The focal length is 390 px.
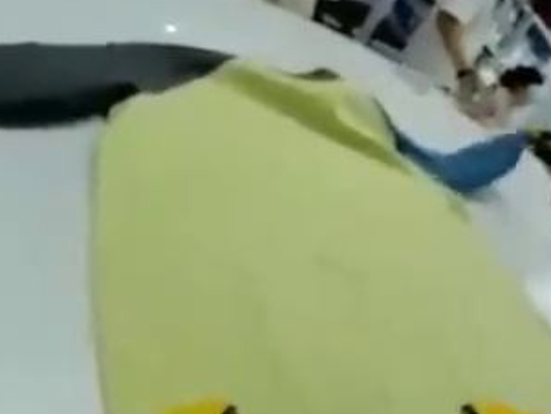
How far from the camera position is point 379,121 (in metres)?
0.41

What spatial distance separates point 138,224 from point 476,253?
0.32 metres

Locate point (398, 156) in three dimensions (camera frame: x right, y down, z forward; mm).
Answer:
(131, -56, 405)

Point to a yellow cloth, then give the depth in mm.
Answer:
(304, 273), 207 mm

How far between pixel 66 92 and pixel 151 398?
0.634 ft

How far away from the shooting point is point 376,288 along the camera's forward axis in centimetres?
22.6

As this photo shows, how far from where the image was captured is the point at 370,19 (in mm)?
2356

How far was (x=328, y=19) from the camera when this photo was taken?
7.530 ft

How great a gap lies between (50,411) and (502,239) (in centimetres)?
49.3

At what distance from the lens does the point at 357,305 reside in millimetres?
207

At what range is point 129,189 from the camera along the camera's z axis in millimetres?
198

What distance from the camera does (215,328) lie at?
0.16 meters

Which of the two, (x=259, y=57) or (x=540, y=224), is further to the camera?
(x=540, y=224)

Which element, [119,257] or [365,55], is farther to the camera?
[365,55]

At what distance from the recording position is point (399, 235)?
0.29 metres

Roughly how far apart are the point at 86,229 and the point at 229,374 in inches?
3.64

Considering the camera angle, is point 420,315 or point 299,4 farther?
point 299,4

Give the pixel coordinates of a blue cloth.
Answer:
(458, 163)

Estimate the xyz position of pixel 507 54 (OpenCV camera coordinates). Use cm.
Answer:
(217.1, -155.9, 308.3)
